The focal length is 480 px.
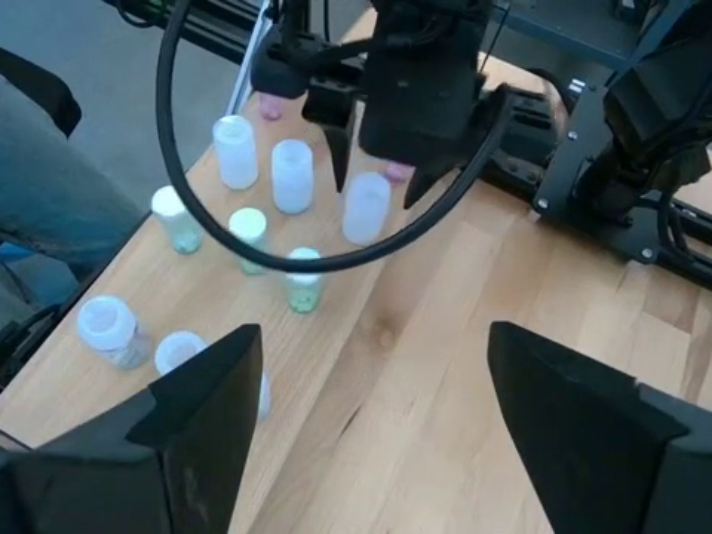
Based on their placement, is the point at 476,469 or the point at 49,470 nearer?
the point at 49,470

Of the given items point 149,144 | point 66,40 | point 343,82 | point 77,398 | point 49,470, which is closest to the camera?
point 49,470

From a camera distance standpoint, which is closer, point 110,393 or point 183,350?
point 183,350

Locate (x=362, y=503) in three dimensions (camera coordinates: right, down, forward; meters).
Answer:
(0.005, 0.180, 0.360)

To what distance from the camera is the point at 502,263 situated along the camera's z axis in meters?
0.473

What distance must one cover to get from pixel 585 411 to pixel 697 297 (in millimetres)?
502

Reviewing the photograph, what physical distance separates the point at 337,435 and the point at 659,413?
0.342 meters

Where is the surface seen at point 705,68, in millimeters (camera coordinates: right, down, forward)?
(246, -139, 334)

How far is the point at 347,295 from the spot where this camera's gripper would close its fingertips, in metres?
0.284

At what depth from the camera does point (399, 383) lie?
40.7 centimetres

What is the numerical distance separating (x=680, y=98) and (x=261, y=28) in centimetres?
37.7

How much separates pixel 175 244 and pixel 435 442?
266 millimetres

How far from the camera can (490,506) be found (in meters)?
0.367

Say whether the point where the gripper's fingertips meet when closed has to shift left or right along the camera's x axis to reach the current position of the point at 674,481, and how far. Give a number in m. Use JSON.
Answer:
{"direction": "right", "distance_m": 0.031}

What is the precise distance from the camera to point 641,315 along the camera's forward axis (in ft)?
1.507

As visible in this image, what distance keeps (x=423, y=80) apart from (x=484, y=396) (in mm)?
276

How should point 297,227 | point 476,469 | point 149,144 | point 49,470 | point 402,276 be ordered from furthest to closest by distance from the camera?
point 149,144 > point 402,276 > point 297,227 > point 476,469 > point 49,470

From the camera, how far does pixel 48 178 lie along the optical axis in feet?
2.077

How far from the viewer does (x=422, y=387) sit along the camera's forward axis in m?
0.406

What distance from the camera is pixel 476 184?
0.518m

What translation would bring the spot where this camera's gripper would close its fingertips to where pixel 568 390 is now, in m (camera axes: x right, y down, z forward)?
(0.027, 0.002, -0.030)

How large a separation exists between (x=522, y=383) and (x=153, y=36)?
6.939 feet

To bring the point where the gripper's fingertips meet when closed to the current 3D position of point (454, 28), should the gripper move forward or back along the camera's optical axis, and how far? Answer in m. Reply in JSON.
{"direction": "forward", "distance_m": 0.135}

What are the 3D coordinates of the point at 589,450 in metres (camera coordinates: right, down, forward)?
(0.037, 0.029, 0.075)

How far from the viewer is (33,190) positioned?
0.623 m

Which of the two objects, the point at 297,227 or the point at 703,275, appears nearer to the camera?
the point at 297,227

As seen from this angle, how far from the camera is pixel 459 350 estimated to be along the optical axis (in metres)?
0.425
